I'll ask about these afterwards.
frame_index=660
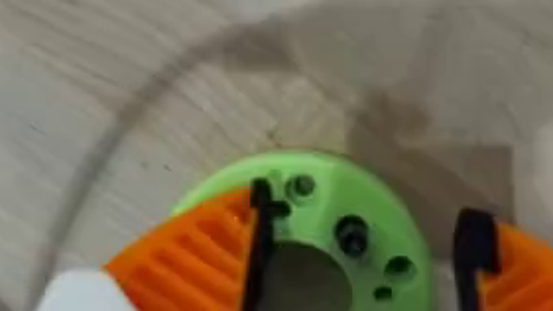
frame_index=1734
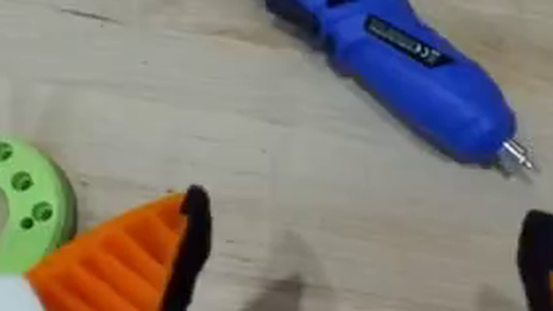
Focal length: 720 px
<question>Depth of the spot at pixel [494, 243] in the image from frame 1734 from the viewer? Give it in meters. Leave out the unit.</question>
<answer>0.377</answer>
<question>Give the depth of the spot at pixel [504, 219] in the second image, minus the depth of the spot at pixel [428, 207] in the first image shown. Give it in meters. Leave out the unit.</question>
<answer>0.156</answer>
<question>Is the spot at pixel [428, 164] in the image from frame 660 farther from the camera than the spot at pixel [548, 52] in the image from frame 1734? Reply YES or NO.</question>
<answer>NO</answer>
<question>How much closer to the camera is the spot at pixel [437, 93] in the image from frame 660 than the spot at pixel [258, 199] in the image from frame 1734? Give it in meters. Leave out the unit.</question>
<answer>0.167</answer>
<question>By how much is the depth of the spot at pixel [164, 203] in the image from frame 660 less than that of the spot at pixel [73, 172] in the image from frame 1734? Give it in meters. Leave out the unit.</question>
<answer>0.159</answer>
